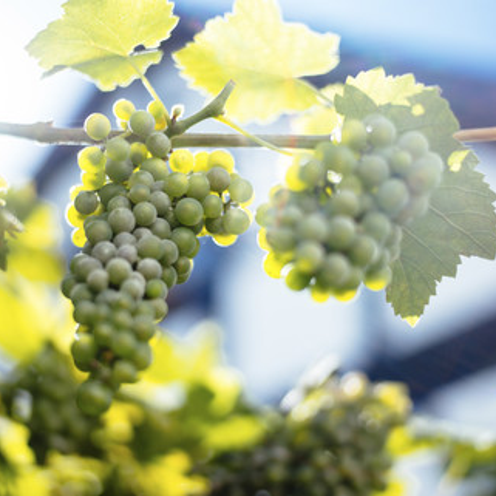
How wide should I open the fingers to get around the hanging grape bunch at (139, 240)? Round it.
~3 in
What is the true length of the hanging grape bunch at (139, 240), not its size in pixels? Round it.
~6 in
